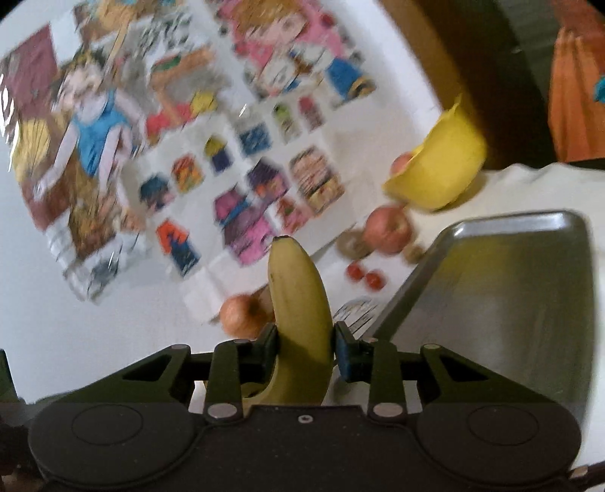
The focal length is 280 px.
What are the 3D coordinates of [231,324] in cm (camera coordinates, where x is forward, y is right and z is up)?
(36.1, -9.7, -8.4)

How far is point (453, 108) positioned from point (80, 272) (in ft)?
1.943

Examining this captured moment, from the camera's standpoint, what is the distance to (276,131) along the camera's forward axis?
0.417m

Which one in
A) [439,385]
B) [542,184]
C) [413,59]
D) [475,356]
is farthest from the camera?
[413,59]

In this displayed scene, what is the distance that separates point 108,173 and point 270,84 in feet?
0.960

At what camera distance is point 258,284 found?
0.424 meters

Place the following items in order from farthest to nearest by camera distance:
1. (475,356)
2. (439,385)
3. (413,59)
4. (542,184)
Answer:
(413,59) > (542,184) > (475,356) > (439,385)

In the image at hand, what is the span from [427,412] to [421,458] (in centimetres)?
1.3

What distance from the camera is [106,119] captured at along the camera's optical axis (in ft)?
0.986

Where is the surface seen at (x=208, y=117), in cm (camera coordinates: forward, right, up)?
(36.7, -14.5, 21.5)

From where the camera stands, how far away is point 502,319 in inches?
7.67

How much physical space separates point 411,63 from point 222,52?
38.7cm

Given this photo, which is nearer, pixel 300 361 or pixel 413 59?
pixel 300 361

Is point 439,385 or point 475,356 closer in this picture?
point 439,385

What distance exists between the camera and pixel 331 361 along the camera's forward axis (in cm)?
12.4

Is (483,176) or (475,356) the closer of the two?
(475,356)

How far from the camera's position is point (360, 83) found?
1.561ft

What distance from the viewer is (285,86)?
41.4 cm

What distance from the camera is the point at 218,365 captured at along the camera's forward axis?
0.077 meters

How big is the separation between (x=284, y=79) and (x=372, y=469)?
1.674 ft

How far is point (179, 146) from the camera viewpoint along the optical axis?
35.4cm

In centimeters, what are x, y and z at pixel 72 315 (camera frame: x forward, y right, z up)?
(31.2, -34.9, -8.2)

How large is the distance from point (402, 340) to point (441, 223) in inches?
9.24
